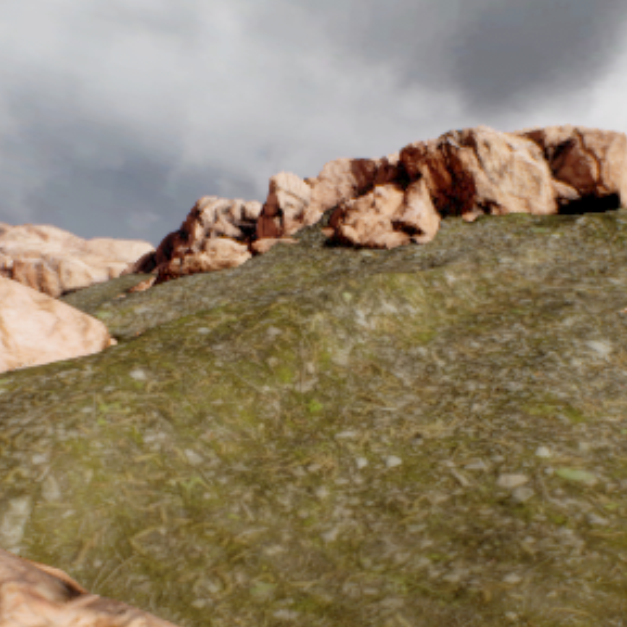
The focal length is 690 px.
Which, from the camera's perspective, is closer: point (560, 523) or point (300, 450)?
point (560, 523)

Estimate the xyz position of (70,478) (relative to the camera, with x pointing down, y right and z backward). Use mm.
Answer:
(6819, -9905, -27791)

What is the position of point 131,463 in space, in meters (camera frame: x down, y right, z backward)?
(6.68, -8.00, -29.96)

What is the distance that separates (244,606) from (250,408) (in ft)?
49.7

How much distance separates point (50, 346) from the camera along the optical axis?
146ft

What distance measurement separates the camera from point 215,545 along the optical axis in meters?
25.7

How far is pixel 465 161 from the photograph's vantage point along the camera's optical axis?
81.5 meters

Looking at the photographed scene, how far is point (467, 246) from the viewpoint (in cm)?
7007

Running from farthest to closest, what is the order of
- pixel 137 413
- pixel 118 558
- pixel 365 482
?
pixel 137 413
pixel 365 482
pixel 118 558

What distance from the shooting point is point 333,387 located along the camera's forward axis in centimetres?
3960

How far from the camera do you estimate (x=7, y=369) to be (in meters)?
41.8

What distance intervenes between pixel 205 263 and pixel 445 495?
53.4m

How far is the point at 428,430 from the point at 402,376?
6.70 metres

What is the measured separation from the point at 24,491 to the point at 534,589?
62.7 feet

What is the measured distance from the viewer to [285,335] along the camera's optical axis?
4370 centimetres

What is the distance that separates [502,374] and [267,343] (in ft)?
46.7

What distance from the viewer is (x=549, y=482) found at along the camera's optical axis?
28996mm

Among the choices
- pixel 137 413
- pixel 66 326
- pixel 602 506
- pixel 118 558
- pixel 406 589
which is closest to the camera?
pixel 406 589

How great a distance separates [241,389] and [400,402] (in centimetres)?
891

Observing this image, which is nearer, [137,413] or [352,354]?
[137,413]

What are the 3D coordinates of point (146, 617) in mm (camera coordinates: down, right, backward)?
(8125, -4446, -17750)

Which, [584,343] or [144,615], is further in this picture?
[584,343]

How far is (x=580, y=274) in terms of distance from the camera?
60.7 m
